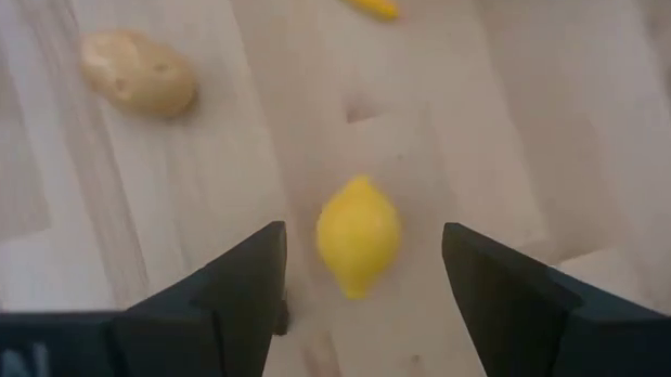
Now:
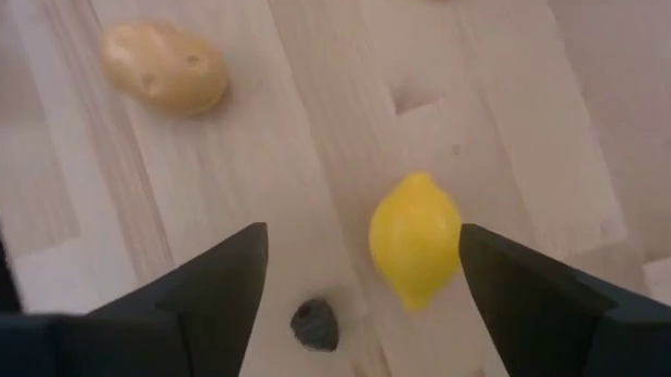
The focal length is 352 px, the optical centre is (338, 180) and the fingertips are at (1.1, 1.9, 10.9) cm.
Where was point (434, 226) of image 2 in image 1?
[373, 224]
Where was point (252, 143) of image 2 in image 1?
[216, 145]
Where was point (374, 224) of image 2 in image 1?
[320, 222]
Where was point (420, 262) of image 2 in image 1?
[359, 256]
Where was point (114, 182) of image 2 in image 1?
[87, 178]
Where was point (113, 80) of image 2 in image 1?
[90, 84]
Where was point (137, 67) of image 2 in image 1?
[112, 73]
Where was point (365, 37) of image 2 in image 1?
[321, 53]
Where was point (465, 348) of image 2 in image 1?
[403, 335]
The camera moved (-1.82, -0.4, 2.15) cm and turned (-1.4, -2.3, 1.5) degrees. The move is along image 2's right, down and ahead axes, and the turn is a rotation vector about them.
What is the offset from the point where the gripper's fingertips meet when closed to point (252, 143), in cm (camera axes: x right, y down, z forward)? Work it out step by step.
In image 1: (216, 145)
Lens distortion: small
With the camera's turn undone = (216, 145) rotated by (1.4, 2.3, -1.5) degrees = (230, 140)
Parallax in x = 230 - 252 = -22 px
Pixels from centre = 230 - 338 = -108 px
Depth = (focal length * move right - pixels from centre * move ahead) / parallax = (352 * (-1.82) - (-108) * 2.15) / (-22) = (-640.64 - (-232.2)) / (-22) = -408.44 / (-22) = 18.6 cm
Right of the camera = (x - centre x) * depth / focal length = (252 - 338) * 18.6 / 352 = -4.5 cm
Down from the camera = (y - centre y) * depth / focal length = (143 - 180) * 18.6 / 352 = -2.0 cm
From the fingertips = (right, down, depth) - fingertips = (-4.5, -2.0, 18.6) - (1.1, 1.9, 10.9) = (-5.6, -3.9, 7.7) cm
Is that point where the fingertips would close? no
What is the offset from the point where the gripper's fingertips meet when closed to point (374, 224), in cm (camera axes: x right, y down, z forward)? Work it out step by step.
In image 1: (320, 222)
Lens distortion: small
With the camera's turn undone = (320, 222) rotated by (1.4, 2.3, -1.5) degrees = (335, 214)
Parallax in x = 335 - 374 = -39 px
Pixels from centre = 335 - 338 = -3 px
Depth = (focal length * move right - pixels from centre * move ahead) / parallax = (352 * (-1.82) - (-3) * 2.15) / (-39) = (-640.64 - (-6.45)) / (-39) = -634.19 / (-39) = 16.3 cm
Right of the camera = (x - centre x) * depth / focal length = (374 - 338) * 16.3 / 352 = 1.7 cm
Down from the camera = (y - centre y) * depth / focal length = (224 - 180) * 16.3 / 352 = 2.0 cm
From the fingertips = (right, down, depth) - fingertips = (1.7, 2.0, 16.3) - (1.1, 1.9, 10.9) = (0.6, 0.1, 5.4) cm
Is that point where the fingertips would close? no
